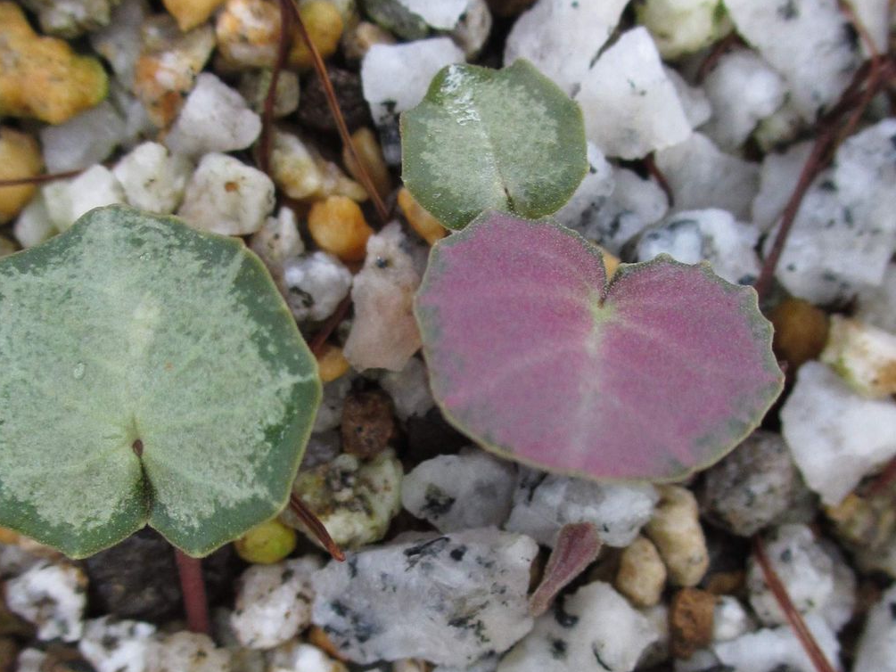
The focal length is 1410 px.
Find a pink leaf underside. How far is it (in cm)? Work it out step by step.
Pixel: (590, 355)
Opposite edges: (416, 303), (769, 403)
Size in pixels = √((769 − 416)² + (403 − 303)²) = 367 px
Actual size ≈ 1.7 cm
Depth = focal length × actual size ÷ size in pixels = 1410 × 1.7 ÷ 367 = 6.5 cm
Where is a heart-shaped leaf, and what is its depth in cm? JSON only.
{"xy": [129, 385], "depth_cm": 6.8}
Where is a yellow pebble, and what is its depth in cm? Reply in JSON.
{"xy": [23, 65], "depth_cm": 7.8}
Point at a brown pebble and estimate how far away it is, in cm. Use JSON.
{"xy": [799, 331], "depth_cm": 8.1}
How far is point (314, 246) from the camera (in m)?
0.08
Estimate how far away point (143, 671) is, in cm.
7.6
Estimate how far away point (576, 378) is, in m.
0.06
